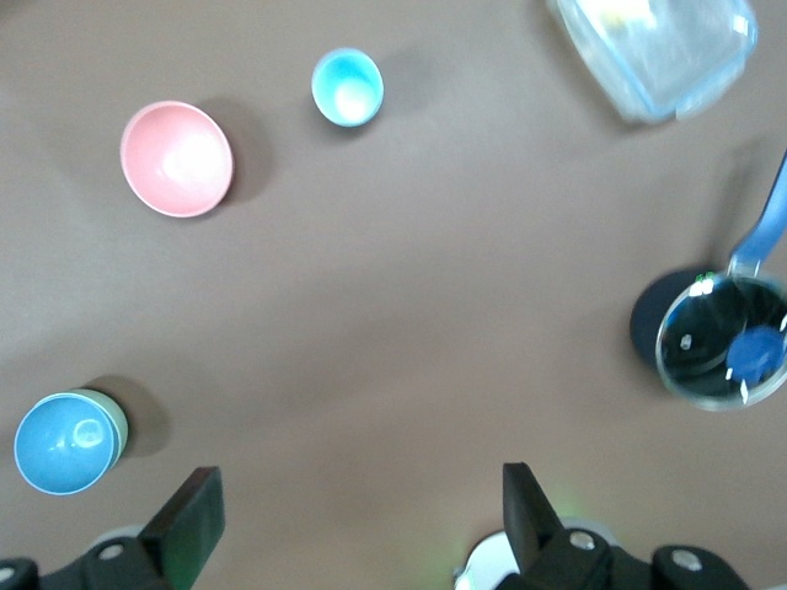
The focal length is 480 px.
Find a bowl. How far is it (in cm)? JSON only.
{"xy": [176, 154], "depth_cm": 61.2}
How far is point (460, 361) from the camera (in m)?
0.672
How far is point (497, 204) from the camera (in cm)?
61.8
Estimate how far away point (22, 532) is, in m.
0.779
